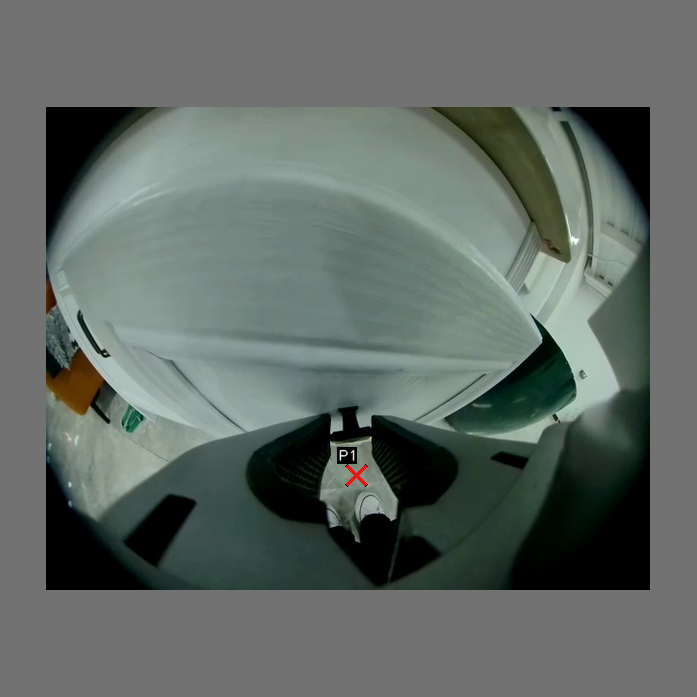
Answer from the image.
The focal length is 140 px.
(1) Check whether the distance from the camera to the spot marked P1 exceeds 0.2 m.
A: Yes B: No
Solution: A
